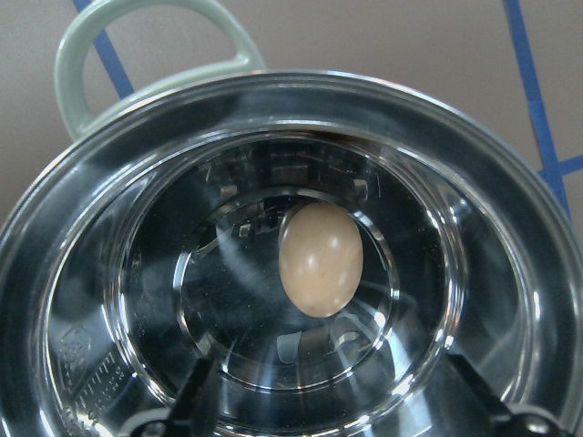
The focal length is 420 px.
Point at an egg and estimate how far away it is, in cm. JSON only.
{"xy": [321, 243], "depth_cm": 23.6}
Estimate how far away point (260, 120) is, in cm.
14.5
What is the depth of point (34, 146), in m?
0.263
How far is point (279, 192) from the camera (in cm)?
23.6
